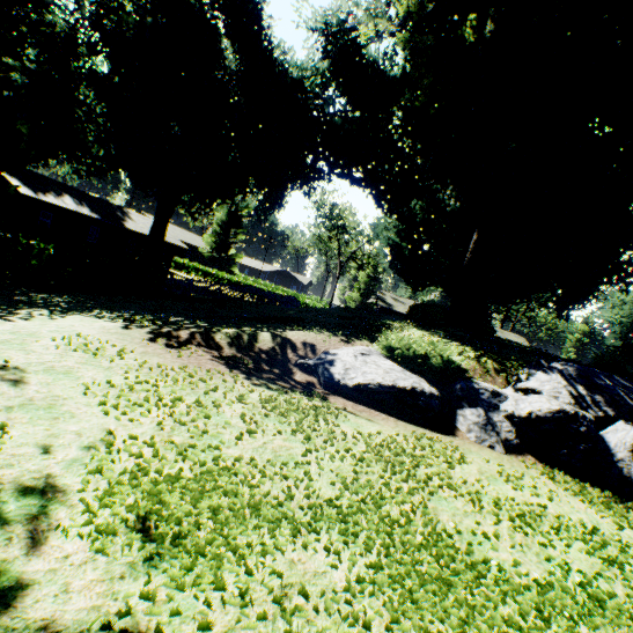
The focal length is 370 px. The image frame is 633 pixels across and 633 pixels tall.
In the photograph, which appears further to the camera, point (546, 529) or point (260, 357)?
point (260, 357)

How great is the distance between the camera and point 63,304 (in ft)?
44.3

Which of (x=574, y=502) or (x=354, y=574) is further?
(x=574, y=502)

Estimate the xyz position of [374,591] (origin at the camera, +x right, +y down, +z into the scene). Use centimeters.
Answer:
(55, 264, 345)

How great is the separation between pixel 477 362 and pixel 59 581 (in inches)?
517

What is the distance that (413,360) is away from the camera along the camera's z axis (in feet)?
39.3

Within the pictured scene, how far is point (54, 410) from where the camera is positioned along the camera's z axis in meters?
4.93

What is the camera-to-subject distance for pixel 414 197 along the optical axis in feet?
90.6

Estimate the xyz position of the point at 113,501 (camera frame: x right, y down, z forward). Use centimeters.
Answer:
(-193, 177, 350)

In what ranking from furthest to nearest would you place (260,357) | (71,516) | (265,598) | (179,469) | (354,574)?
1. (260,357)
2. (179,469)
3. (354,574)
4. (71,516)
5. (265,598)

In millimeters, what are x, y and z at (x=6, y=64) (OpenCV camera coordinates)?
(-14843, -12020, 18267)

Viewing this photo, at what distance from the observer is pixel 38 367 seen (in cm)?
606

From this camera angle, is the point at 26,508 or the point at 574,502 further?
the point at 574,502

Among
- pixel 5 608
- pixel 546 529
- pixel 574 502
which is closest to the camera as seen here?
pixel 5 608

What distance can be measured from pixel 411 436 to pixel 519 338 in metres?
50.4

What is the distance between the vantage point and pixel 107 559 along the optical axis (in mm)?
2935

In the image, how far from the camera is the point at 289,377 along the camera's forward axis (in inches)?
418

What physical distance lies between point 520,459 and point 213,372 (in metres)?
8.32

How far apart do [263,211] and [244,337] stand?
37454 millimetres

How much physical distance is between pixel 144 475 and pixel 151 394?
239 centimetres

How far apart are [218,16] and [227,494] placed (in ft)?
126

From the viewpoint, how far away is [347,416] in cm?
880

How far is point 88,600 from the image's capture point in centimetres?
256
